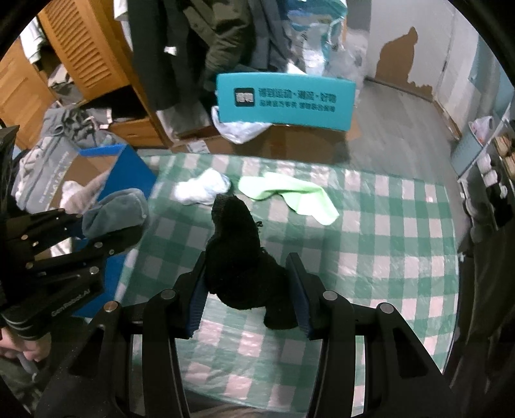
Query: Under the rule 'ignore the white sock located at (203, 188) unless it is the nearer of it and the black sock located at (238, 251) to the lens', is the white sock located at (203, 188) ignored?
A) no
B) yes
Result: B
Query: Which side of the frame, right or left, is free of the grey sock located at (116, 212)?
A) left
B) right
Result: B
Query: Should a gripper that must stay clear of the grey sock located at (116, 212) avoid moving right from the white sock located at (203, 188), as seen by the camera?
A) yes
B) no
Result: B
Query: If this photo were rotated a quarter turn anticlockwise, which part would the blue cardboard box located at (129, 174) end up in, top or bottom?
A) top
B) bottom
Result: B
